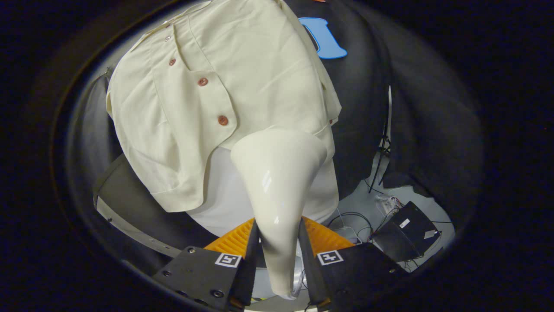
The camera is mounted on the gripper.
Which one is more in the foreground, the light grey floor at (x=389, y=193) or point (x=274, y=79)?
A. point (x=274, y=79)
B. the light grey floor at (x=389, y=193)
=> A. point (x=274, y=79)
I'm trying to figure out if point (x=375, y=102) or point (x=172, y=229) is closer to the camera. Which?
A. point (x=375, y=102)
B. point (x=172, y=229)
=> B. point (x=172, y=229)
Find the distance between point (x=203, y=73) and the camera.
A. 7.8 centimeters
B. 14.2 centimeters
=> B. 14.2 centimeters
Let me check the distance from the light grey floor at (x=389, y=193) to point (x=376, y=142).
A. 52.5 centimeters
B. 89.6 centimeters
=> A. 52.5 centimeters
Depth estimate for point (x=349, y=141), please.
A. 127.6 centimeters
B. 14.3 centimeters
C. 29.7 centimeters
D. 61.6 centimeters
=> D. 61.6 centimeters
